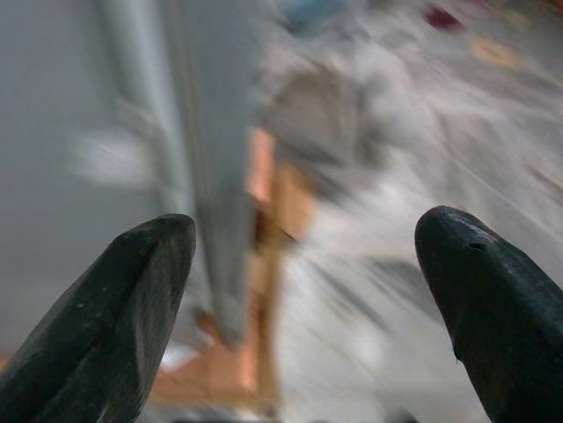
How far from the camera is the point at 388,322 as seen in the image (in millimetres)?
852

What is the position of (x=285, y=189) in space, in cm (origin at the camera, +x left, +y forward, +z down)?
(0.3, 91.6, -5.6)

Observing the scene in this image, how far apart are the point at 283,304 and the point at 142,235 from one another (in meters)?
0.796

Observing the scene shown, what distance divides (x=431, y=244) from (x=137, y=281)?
0.071 meters

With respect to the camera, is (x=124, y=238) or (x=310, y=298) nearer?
(x=124, y=238)

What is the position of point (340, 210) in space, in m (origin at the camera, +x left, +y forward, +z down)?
(-0.151, 1.002, -0.005)

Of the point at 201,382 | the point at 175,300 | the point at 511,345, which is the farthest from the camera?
the point at 201,382

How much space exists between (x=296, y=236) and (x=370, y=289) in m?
0.226

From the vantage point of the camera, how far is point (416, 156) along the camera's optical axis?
1173 millimetres

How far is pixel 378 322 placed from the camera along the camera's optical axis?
33.49 inches

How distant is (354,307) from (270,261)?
0.230 metres

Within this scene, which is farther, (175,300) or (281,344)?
(281,344)

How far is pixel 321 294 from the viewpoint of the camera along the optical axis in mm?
867

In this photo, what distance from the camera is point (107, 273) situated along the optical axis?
67 millimetres

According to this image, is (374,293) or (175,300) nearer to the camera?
(175,300)

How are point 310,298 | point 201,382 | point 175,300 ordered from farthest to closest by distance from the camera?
point 310,298 → point 201,382 → point 175,300

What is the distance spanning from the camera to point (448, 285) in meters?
0.085

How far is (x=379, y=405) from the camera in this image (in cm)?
75.8

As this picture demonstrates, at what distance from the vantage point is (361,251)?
941 millimetres

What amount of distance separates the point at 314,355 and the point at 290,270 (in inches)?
8.00

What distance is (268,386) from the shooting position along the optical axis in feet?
2.330

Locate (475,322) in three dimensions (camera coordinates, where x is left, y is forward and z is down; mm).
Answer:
(-39, 73, 23)

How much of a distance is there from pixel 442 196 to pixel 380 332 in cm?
48.2
